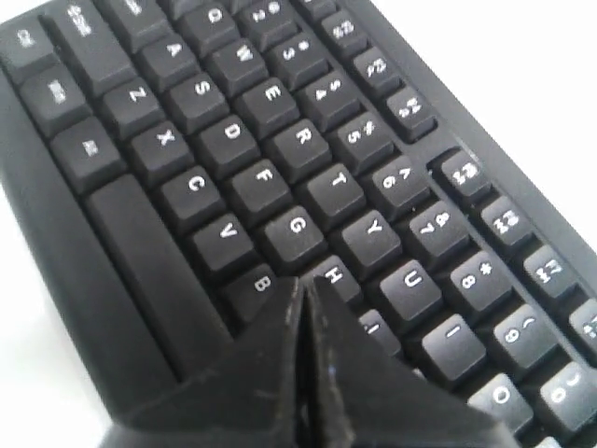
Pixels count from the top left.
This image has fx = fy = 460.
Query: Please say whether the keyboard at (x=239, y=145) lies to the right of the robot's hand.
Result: no
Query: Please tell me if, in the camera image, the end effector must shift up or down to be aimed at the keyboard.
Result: Go up to aim at the keyboard.
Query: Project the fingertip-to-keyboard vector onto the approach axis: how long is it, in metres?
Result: 0.04 m in the pointing direction.
